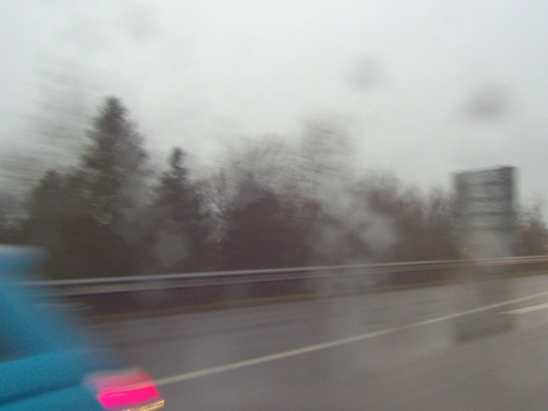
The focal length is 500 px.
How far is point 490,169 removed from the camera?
77.1 feet

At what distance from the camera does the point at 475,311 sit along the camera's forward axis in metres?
10.1

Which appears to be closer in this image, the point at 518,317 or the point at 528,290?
the point at 518,317

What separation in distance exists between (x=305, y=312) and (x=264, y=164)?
66.9ft

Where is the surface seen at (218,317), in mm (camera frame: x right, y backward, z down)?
(-1016, -9067, 1981)

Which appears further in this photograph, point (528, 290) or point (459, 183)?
point (459, 183)

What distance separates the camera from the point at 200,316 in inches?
372

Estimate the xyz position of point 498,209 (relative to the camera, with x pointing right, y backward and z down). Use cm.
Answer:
(1014, -2312, 20)

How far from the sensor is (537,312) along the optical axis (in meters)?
10.2

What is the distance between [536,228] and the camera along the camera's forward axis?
30.3 m

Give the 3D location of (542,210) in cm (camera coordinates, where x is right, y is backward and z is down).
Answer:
(1674, -3203, 32)

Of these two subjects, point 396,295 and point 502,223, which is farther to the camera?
point 502,223

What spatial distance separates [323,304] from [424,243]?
11774mm

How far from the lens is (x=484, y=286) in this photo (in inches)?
604

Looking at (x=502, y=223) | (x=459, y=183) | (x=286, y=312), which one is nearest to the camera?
(x=286, y=312)

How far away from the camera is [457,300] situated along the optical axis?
1187 centimetres

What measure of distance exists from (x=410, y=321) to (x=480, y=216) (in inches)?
647

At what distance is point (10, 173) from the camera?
44.5ft

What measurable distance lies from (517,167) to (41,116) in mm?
19289

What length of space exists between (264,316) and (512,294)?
751cm

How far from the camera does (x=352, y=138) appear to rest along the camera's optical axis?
1787 cm

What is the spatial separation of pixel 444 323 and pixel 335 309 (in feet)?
7.43

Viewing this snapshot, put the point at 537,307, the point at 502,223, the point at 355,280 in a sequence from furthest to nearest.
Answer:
1. the point at 502,223
2. the point at 355,280
3. the point at 537,307
